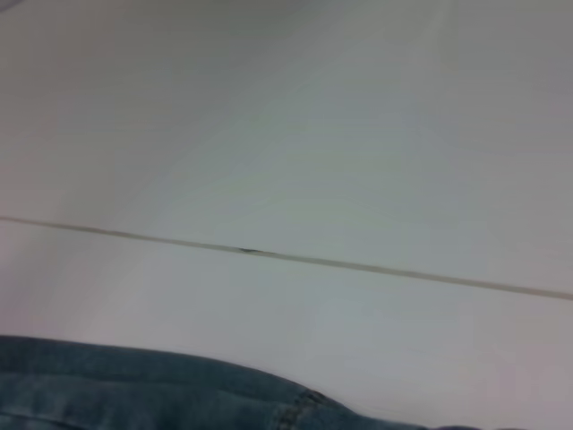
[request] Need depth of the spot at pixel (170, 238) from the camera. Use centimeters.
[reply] 42.1
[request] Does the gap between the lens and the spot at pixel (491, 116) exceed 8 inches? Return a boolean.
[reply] True
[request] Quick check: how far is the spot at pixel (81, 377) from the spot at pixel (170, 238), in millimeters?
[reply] 141
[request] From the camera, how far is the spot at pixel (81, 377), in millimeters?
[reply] 301
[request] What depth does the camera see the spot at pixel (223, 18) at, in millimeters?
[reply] 812
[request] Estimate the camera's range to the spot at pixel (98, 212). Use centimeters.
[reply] 46.1
